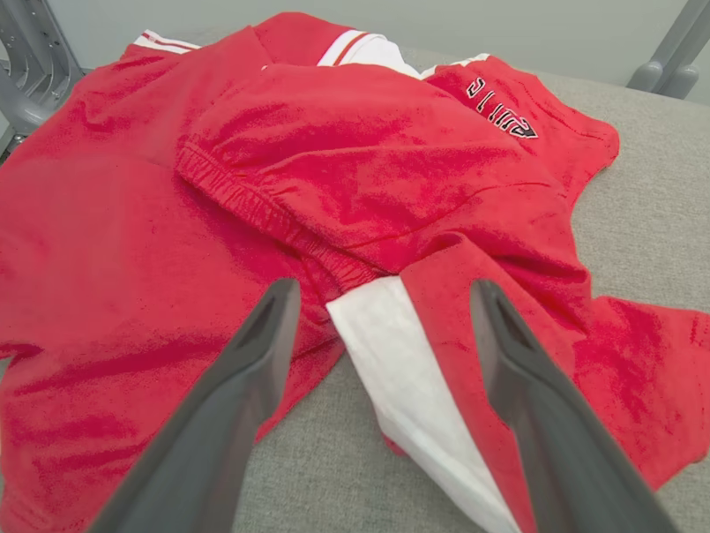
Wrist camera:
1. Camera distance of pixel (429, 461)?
0.152 metres.
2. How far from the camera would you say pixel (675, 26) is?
0.589 metres.
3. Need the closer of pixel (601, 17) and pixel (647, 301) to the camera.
Pixel (647, 301).
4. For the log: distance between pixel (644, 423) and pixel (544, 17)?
0.626 metres.
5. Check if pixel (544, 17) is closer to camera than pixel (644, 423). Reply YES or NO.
NO.
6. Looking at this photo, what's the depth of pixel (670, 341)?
0.190 metres.
